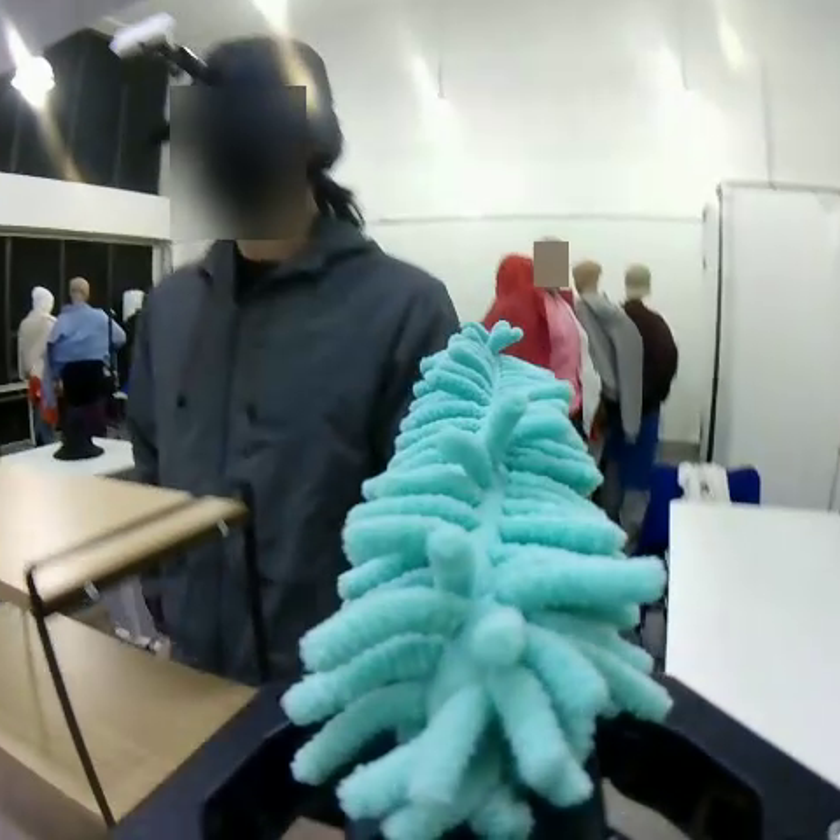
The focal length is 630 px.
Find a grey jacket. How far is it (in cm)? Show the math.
Location: (615, 336)
Edges: (597, 293), (640, 421)
Span in pixels = sqrt((640 - 597)^2 + (421 - 293)^2) = 135 px
Real span: about 72.9 cm
Depth = focal length * real span / span in pixels = 630 * 72.9 / 135 = 340.2 cm
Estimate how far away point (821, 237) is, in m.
3.06
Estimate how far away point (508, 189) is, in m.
6.05
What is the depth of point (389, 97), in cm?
598.2
